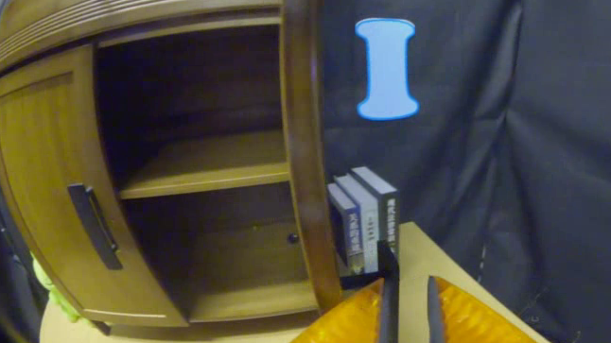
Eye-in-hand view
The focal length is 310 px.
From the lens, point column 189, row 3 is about 27.9 centimeters away.
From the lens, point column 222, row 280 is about 52.8 centimeters away.
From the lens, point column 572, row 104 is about 54.8 centimeters away.
